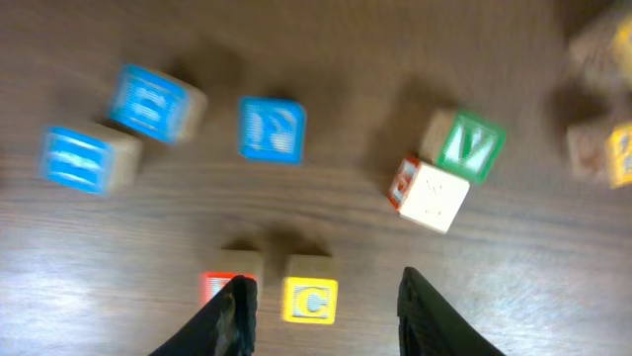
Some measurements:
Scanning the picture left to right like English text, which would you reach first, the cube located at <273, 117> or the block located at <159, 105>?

The block.

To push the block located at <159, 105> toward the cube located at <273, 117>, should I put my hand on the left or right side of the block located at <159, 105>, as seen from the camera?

Left.

